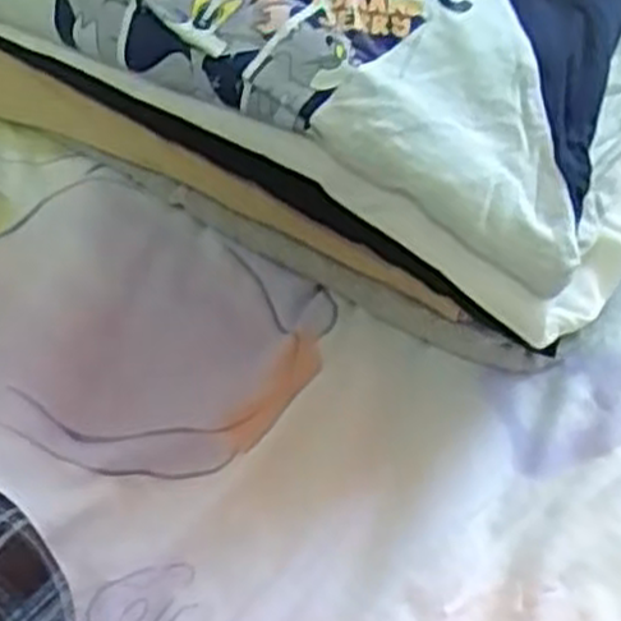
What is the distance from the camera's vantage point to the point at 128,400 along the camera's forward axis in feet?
1.57

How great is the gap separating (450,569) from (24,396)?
0.21 metres

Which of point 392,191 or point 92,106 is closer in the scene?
point 392,191

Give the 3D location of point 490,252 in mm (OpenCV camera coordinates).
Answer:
(79, -26, 446)

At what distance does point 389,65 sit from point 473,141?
5.2cm

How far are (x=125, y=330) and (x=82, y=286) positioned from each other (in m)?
0.04

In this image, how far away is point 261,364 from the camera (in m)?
0.50

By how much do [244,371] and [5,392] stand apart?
12.0cm

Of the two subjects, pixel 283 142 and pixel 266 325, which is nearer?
pixel 283 142

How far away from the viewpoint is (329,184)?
1.491 feet

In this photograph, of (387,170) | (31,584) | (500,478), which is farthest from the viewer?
(500,478)

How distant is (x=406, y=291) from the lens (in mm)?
506

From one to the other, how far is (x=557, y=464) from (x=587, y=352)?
71 millimetres

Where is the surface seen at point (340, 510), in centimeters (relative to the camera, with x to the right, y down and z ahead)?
(1.3, 9.4, 46.7)

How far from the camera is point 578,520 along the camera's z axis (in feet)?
1.54

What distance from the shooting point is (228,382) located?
493mm

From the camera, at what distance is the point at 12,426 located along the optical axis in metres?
0.46

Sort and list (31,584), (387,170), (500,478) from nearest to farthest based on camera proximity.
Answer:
(31,584), (387,170), (500,478)

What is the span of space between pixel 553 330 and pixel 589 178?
0.239 feet

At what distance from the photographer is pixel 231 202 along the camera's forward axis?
0.52m

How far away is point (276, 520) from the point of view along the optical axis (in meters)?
0.46

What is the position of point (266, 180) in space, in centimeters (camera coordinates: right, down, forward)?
(-2.2, -6.3, 47.7)

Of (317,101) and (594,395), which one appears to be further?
(594,395)
